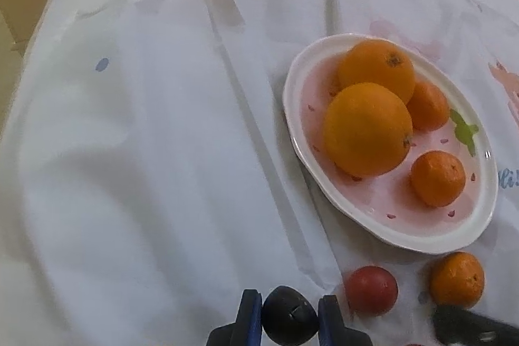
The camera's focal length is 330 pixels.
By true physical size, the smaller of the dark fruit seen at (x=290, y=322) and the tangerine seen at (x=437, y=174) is the dark fruit.
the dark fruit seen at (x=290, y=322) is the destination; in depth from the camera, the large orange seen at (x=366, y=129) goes closer
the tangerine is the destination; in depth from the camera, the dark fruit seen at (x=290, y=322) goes farther
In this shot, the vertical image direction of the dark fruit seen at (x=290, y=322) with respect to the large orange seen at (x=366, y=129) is down.
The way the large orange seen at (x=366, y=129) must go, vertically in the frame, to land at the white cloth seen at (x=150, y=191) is down.
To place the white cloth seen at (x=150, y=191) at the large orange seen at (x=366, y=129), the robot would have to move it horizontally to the right in the image.
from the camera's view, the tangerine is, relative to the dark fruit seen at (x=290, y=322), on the right.
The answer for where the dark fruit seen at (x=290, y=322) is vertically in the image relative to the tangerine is down.
